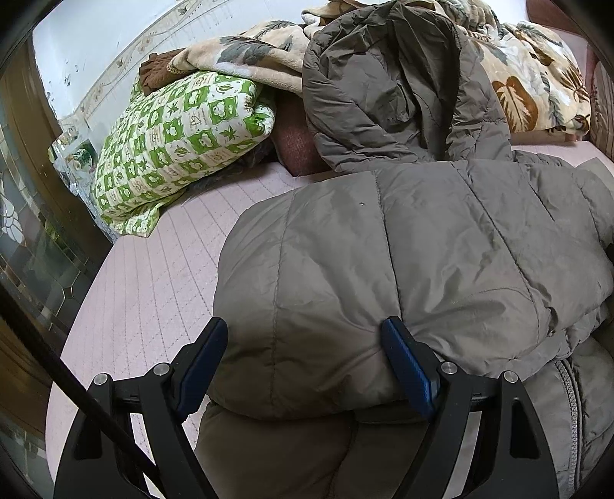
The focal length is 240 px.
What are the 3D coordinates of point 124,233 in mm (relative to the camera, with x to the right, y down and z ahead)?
(-454, -60, 467)

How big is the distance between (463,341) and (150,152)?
47.4 cm

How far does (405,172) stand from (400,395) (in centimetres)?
15.8

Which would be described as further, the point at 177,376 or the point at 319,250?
the point at 319,250

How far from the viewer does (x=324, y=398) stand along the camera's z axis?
9.8 centimetres

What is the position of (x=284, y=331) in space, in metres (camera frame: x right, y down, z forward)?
(-0.011, 0.039, 0.120)

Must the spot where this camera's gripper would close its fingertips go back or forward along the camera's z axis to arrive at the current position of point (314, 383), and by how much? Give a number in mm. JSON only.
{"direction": "back", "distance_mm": 30}

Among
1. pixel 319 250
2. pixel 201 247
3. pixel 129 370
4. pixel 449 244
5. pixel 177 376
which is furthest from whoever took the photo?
pixel 201 247

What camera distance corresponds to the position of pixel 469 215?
11.9cm

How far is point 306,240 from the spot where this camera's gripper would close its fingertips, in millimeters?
52

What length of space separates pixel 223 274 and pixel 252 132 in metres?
0.233

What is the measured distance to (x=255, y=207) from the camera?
21.5 centimetres

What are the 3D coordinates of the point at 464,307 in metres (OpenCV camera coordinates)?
(0.070, 0.022, 0.085)

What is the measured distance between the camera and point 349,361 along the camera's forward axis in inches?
4.00

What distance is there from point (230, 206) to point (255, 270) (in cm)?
25.2

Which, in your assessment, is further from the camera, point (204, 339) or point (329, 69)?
point (329, 69)

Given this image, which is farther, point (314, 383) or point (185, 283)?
point (185, 283)

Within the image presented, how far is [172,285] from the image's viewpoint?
28.7cm

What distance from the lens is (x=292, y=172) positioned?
428 mm

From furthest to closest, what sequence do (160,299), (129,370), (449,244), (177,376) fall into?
(160,299)
(129,370)
(449,244)
(177,376)

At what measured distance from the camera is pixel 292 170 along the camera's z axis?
42.4 centimetres

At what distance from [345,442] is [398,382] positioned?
0.148 feet

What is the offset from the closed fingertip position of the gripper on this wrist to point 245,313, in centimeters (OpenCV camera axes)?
(-3.6, 0.0, 0.9)

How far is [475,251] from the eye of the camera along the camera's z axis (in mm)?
101

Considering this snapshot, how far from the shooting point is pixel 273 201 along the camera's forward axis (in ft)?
0.689

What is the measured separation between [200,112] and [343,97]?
211 millimetres

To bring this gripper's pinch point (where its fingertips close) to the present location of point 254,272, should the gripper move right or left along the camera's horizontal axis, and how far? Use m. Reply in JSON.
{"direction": "left", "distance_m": 0.034}
